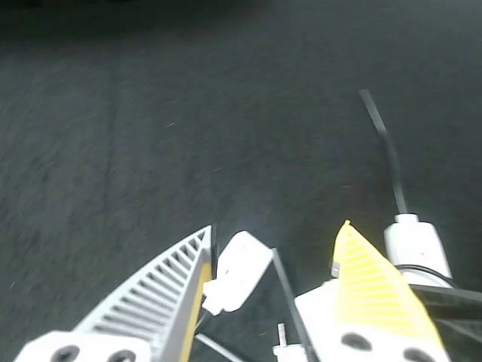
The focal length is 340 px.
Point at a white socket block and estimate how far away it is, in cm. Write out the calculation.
Location: (239, 268)
Edges: (210, 312), (258, 240)
Size in the image = √((258 − 210)² + (312 − 240)²) = 87 px
Actual size ≈ 6.1 cm
Depth = focal length × actual size ÷ size in the image = 340 × 6.1 ÷ 87 = 23.8 cm
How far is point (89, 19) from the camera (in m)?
0.362
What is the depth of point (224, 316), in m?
0.243
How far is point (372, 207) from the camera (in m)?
0.278
